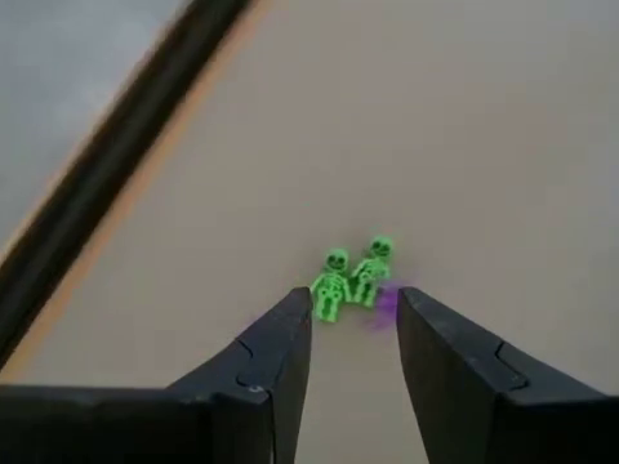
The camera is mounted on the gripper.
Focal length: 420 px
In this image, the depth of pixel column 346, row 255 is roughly 206 millimetres.
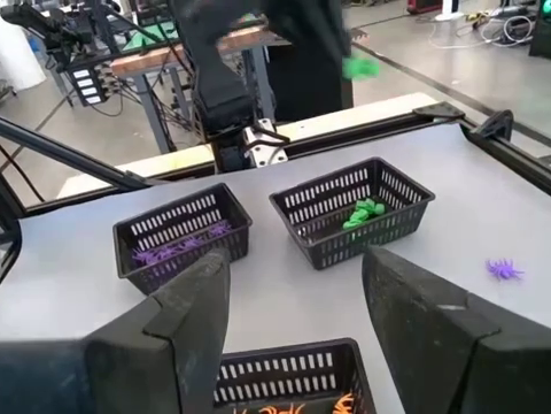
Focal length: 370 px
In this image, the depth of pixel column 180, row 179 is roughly 648 millimetres.
